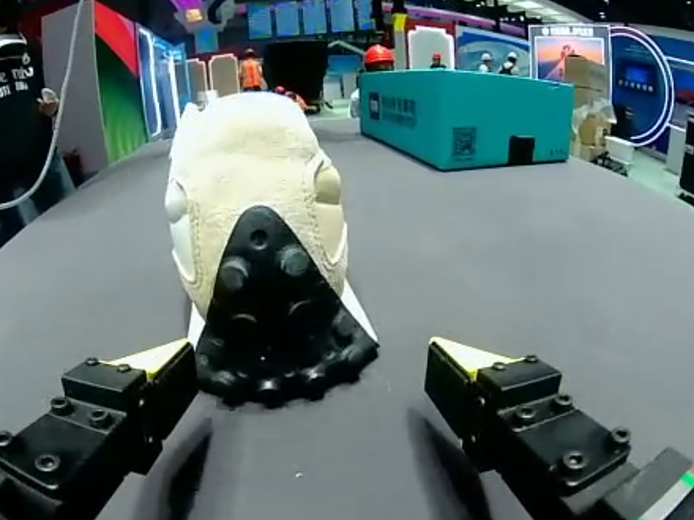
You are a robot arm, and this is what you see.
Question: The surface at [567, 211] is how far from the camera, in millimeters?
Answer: about 310 mm

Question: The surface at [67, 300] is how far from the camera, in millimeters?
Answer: about 185 mm

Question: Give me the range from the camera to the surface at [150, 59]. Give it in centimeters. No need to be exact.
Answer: about 465 cm

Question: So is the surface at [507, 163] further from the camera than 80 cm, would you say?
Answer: no

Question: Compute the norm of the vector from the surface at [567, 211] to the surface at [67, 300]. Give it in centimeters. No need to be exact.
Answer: about 48 cm

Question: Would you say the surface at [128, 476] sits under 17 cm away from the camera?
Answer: yes

